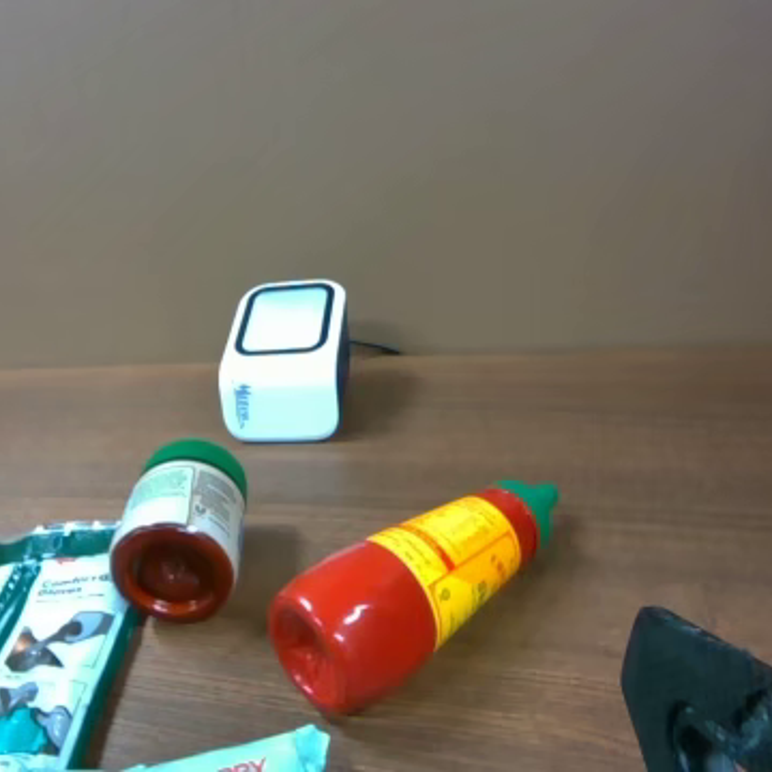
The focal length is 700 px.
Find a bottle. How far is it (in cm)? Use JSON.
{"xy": [365, 614], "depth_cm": 27.6}
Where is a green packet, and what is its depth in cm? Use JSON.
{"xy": [46, 622], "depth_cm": 35.7}
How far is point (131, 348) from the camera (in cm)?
70.9
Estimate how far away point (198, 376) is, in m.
0.657
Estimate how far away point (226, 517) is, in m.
0.358
